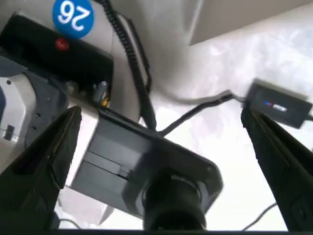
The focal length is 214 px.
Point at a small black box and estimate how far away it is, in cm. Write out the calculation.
Location: (279, 103)
Endpoints: (247, 93), (310, 116)
Size in the image = √((310 − 247)² + (116 − 93)²) = 67 px
Physical size ≈ 22.0 cm
Distance = focal length × physical size ÷ size in the image = 214 × 22.0 ÷ 67 = 70.3 cm
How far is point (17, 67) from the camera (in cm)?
33.3
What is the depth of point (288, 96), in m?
0.700
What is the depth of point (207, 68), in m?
0.740
